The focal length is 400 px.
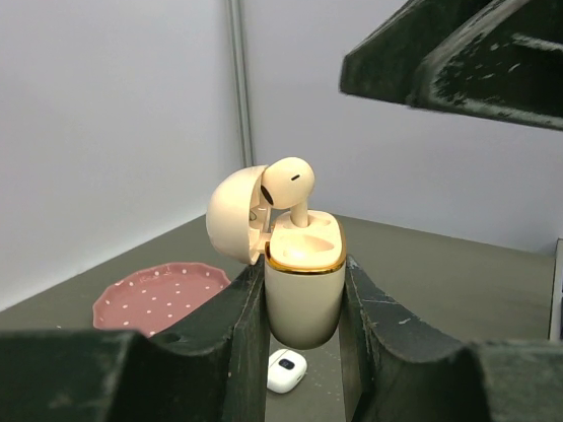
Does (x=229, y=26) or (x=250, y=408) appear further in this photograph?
(x=229, y=26)

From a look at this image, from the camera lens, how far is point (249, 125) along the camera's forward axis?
3.372ft

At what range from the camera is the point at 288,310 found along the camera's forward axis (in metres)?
0.10

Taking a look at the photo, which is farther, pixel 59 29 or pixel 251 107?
pixel 251 107

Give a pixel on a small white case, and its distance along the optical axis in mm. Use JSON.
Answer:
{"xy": [286, 370], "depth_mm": 434}

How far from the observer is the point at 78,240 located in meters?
0.73

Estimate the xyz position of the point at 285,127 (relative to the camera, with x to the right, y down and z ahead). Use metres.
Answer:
(0.011, -0.205, 0.972)

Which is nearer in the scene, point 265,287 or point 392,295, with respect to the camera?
point 265,287

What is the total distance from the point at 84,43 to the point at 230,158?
1.397 feet

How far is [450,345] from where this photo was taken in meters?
0.07

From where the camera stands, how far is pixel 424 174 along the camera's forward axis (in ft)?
2.64

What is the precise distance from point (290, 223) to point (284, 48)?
865mm

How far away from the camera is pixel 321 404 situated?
1.361ft

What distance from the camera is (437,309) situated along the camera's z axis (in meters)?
0.55

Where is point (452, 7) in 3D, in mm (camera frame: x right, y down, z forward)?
(66, -78, 148)

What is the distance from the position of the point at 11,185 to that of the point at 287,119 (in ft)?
1.88

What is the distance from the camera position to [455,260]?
2.196 ft

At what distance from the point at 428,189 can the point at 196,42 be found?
23.29 inches

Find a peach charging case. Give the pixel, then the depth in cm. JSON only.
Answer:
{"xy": [304, 291], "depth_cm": 10.0}
